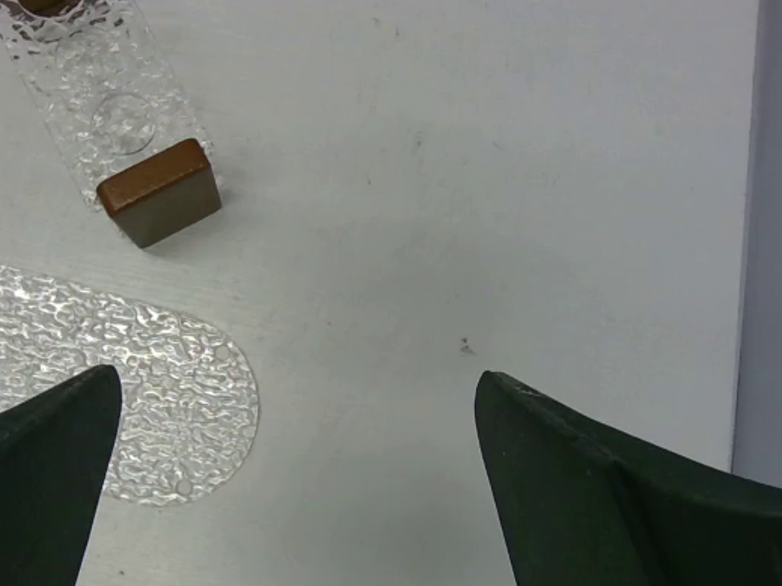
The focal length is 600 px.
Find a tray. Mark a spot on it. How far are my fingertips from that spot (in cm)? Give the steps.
Where the fingertips would meet: pixel (295, 383), depth ≈ 14.9 cm
Tray: pixel (106, 82), depth ≈ 39.0 cm
Ahead = object depth - fingertip depth = 39.0 - 14.9 = 24.1 cm
Right of the fingertips ≈ -13.0 cm
Down from the fingertips ≈ -16.8 cm
Total distance = √(ahead² + right² + down²) = √(24.1² + (-13.0)² + (-16.8)²) = 32.1 cm
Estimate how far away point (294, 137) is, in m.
0.392
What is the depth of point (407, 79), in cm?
40.2
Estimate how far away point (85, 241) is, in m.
0.376
